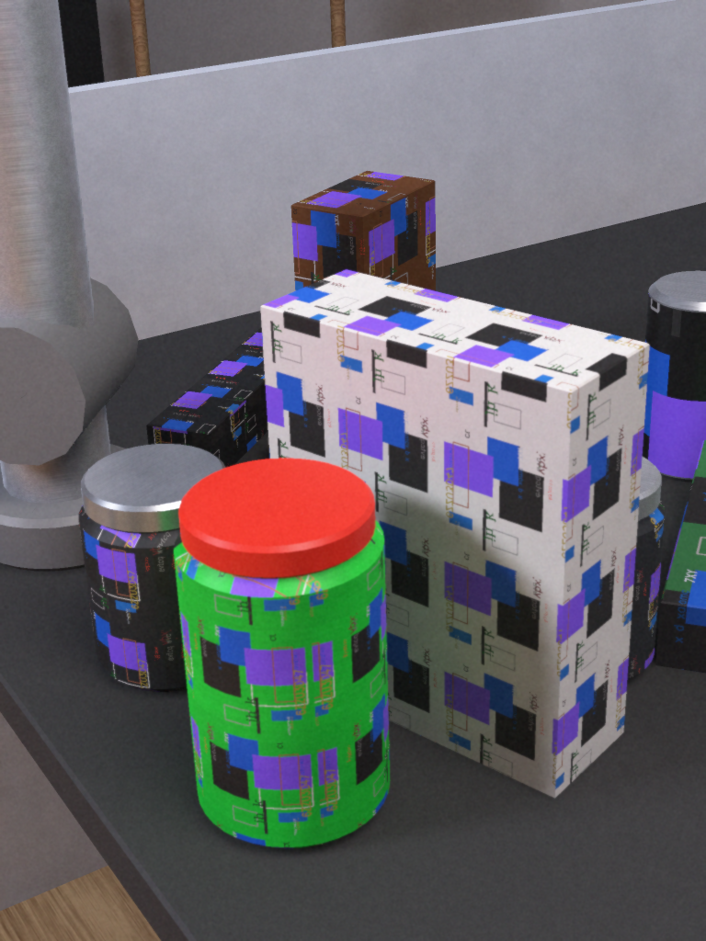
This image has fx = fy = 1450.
How far are the box at <479, 505> and pixel <186, 894> from each other?
0.206 m
What's the distance from my viewpoint to the box at <479, 505>?
0.621 m
How far back from the lens is pixel <82, 159>?
1.214 m
Estimate the distance from the camera to pixel <186, 894>.
0.611 m
Is pixel <382, 706> less than 1.1 m from the camera?
yes
